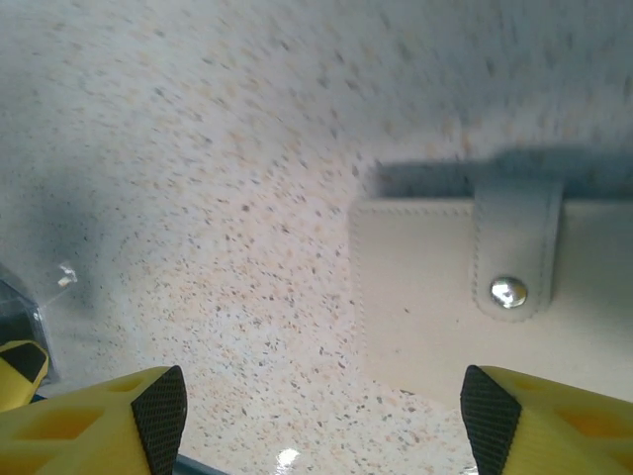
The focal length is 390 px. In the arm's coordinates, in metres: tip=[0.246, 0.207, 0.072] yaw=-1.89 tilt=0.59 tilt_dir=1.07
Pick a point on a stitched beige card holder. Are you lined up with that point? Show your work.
Stitched beige card holder: pixel (429, 257)
Going straight down, the gripper lands at: (410, 292)
Gap right in the picture ~ 0.006 m
Gap up in the picture ~ 0.016 m
Picture right, in the arm's axes = (cos(yaw), sin(yaw)) = (cos(-1.89), sin(-1.89)) = (-0.314, -0.949)
Picture up, in the arm's axes = (-sin(yaw), cos(yaw)) = (0.949, -0.314)
Move = gap right * picture right + gap up * picture up = 0.006 * (-0.314, -0.949) + 0.016 * (0.949, -0.314) = (0.013, -0.011) m
New position = tip + move = (0.246, 0.207) + (0.013, -0.011) = (0.259, 0.196) m
Length of the move = sqrt(0.013**2 + (-0.011)**2) = 0.017 m
Lined up (within 0.02 m)? 0.017 < 0.02, so yes
